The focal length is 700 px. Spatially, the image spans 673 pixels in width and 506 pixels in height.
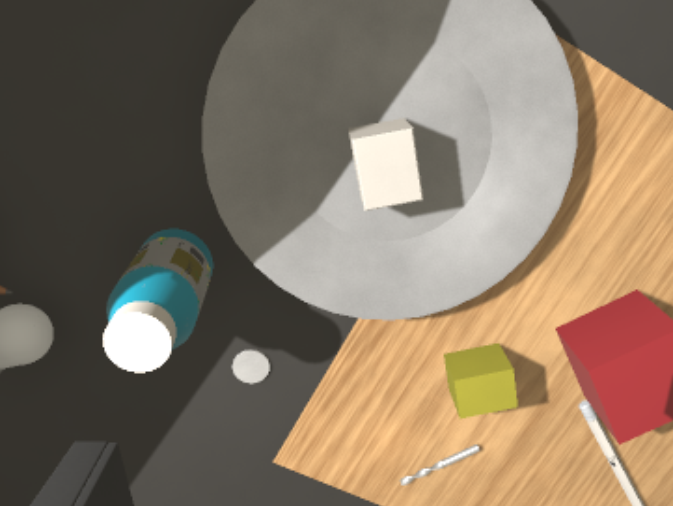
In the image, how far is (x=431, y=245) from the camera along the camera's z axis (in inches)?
16.24

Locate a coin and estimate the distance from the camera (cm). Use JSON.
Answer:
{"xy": [250, 366], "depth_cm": 44.0}

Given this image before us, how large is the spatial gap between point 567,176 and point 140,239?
0.24 metres

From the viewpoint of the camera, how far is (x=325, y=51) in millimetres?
376

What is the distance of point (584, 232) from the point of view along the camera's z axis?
421 millimetres

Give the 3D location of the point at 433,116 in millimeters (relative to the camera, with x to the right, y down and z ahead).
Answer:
(54, -75, 391)

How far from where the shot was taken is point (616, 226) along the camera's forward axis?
421 mm

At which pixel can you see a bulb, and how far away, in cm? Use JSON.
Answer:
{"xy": [10, 342], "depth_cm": 39.3}

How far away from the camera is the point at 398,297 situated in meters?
0.41

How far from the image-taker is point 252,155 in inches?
15.21

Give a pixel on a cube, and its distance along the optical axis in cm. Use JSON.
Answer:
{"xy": [632, 365], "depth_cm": 38.8}

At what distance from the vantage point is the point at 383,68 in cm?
38.1

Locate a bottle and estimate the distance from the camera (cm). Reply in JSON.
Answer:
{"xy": [157, 299], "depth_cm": 33.2}

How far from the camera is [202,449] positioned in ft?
1.51

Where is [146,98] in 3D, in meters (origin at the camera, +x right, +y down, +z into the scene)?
(-0.102, -0.083, 0.387)

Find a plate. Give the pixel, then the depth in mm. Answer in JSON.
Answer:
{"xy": [375, 68], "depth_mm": 381}

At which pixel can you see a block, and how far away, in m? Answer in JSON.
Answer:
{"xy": [386, 163], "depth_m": 0.362}
